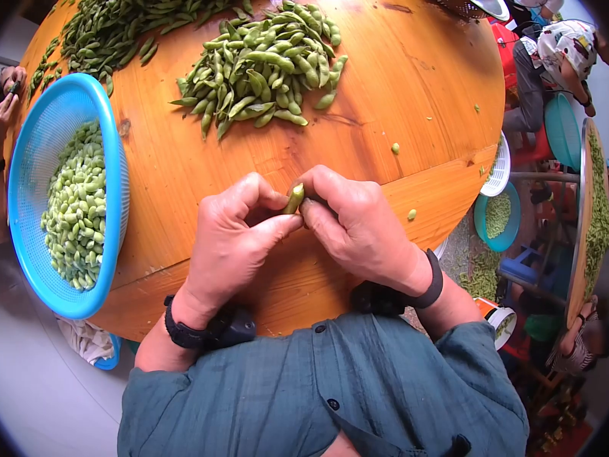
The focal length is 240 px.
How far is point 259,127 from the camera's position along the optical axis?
23.3cm

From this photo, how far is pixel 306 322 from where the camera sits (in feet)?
0.914

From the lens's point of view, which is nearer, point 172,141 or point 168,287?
point 172,141

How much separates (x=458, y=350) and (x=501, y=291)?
1.711 meters

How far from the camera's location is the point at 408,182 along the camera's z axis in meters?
0.260

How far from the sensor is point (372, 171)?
25.3cm

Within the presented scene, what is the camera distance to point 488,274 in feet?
3.994

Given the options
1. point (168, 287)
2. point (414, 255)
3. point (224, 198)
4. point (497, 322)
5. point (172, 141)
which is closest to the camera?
point (224, 198)

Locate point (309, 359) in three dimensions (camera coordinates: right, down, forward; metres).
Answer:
(0.005, 0.130, 0.207)

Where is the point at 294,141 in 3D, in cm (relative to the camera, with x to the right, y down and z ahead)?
(-1.0, -9.3, 24.0)

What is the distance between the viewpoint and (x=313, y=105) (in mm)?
234

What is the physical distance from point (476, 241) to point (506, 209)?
315mm

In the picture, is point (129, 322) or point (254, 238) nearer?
point (254, 238)

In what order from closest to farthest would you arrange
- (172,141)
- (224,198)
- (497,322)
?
(224,198), (172,141), (497,322)

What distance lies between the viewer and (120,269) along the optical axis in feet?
0.797

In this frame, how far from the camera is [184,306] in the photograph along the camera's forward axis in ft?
0.598

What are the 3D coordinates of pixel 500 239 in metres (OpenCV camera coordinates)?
(1.318, 0.073, 1.165)

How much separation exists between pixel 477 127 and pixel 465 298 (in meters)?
0.250

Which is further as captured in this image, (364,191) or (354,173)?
(354,173)

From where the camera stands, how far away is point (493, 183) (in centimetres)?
92.0

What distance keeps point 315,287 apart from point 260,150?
0.168 meters

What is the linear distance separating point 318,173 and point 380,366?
0.183 metres

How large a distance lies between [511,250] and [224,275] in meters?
1.943
